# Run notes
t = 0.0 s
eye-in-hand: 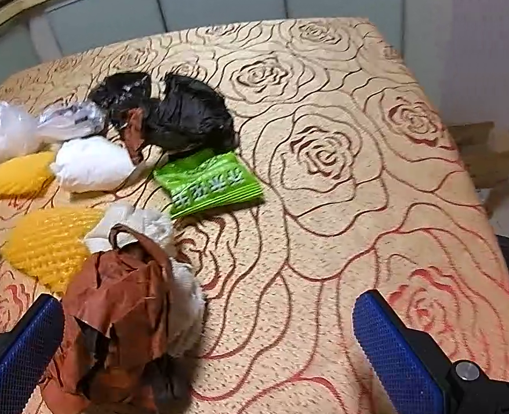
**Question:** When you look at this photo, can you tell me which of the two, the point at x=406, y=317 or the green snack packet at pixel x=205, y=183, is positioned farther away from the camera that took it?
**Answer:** the green snack packet at pixel x=205, y=183

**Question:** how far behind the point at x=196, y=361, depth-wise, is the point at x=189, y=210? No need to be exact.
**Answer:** 0.05 m

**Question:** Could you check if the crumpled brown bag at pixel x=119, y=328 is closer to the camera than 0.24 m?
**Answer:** yes

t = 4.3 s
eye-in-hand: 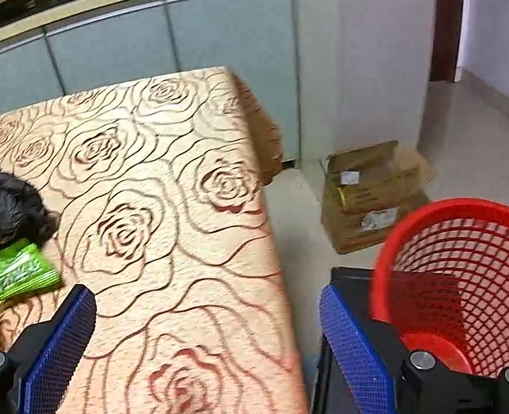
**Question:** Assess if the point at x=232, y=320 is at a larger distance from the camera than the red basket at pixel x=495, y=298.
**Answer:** no

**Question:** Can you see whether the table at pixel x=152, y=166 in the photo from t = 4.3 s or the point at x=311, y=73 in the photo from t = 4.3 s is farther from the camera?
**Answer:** the point at x=311, y=73 in the photo from t = 4.3 s

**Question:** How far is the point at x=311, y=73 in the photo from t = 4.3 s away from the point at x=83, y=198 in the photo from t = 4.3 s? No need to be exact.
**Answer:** 0.88 m

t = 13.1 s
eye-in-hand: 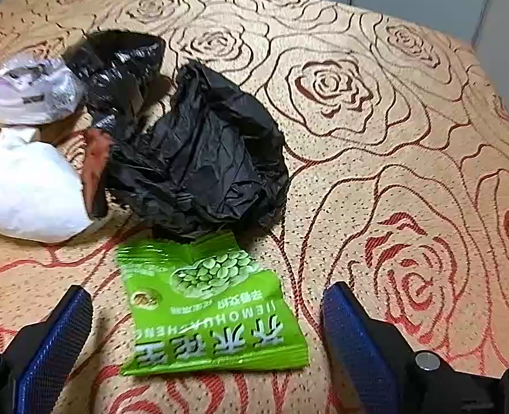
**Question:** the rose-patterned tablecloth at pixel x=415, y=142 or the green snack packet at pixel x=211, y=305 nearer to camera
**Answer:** the green snack packet

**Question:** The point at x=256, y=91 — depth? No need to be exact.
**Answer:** 0.22 m

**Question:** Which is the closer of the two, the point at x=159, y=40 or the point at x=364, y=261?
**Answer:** the point at x=364, y=261

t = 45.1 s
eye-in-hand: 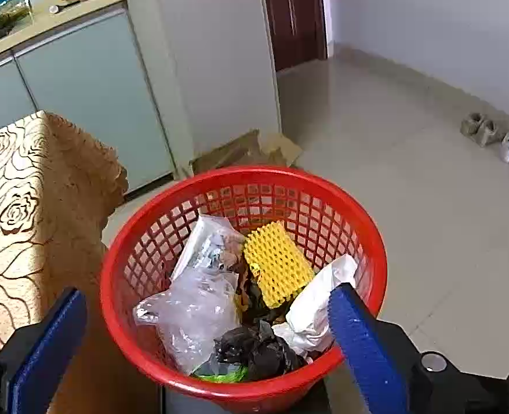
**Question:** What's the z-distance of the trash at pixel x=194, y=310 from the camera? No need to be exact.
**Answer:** 0.27 m

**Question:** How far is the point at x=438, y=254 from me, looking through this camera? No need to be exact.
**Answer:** 1.01 m

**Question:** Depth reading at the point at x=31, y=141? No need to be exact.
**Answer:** 0.42 m

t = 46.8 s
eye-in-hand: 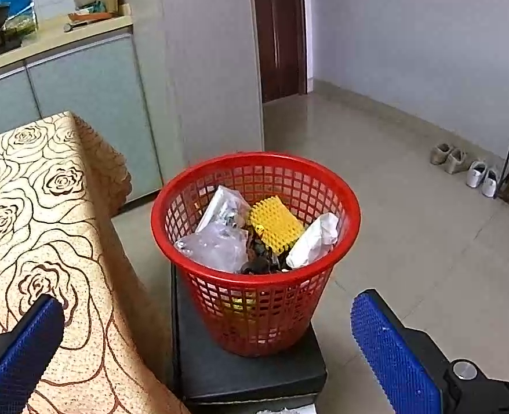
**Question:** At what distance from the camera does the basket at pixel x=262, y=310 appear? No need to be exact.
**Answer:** 0.32 m

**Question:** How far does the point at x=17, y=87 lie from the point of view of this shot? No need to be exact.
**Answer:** 0.91 m

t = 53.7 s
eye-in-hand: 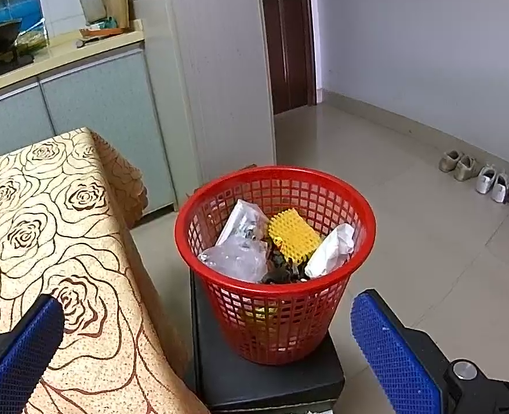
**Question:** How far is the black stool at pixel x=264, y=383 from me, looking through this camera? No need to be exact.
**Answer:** 0.40 m

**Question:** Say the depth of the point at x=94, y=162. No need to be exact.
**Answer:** 0.49 m

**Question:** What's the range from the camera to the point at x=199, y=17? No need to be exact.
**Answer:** 0.91 m

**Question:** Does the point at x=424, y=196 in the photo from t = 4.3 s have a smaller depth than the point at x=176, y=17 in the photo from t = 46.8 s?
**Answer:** no

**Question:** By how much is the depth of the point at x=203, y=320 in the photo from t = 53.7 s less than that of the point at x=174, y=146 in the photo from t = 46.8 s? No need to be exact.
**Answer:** 0.69 m

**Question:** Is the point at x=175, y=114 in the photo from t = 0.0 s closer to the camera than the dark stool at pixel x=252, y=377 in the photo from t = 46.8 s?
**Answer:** yes

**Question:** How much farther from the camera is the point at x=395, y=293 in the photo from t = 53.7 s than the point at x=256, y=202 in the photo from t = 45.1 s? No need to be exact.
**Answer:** 0.75 m

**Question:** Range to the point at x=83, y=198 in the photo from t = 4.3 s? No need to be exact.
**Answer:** 0.30 m

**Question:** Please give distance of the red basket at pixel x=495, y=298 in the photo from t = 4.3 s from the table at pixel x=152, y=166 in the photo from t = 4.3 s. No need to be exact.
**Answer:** 0.37 m

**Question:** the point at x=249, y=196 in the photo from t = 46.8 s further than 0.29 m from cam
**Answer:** yes

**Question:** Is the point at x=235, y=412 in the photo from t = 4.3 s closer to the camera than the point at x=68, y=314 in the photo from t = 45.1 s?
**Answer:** no

